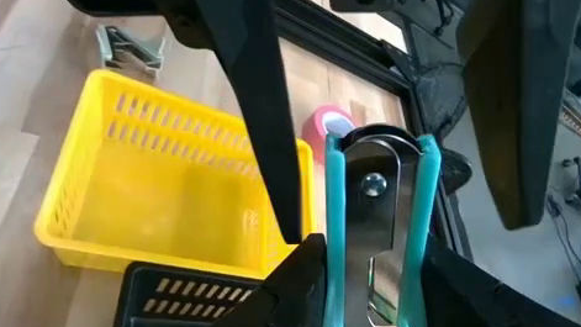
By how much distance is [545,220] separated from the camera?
8.660 ft

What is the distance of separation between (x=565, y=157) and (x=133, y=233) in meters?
3.89

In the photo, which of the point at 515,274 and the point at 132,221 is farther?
the point at 515,274

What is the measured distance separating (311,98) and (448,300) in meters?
0.38

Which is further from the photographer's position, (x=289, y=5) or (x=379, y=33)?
(x=379, y=33)

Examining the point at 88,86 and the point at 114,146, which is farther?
the point at 114,146

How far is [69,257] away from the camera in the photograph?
209 millimetres

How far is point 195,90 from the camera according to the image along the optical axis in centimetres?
36.0

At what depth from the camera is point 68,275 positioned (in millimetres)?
235

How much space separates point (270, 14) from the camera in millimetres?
82

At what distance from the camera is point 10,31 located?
0.982 feet

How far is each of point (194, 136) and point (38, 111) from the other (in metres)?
0.10

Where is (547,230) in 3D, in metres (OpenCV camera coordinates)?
(1.785, 0.461, 2.571)

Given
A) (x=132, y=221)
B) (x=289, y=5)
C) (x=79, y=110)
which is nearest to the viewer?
(x=79, y=110)

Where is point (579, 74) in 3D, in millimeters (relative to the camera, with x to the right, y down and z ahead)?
(2945, -914, 3792)

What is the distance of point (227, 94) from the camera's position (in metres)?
0.38

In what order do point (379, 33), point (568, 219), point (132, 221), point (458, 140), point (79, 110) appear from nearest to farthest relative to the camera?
1. point (79, 110)
2. point (132, 221)
3. point (379, 33)
4. point (458, 140)
5. point (568, 219)

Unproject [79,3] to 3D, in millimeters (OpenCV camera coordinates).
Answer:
(-62, -47, 127)

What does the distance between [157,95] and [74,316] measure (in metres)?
0.13

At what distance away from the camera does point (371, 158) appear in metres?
0.08

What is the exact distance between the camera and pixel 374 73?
51.9 cm

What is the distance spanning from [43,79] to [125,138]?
70mm

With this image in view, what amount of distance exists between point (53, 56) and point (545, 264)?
276.3 cm
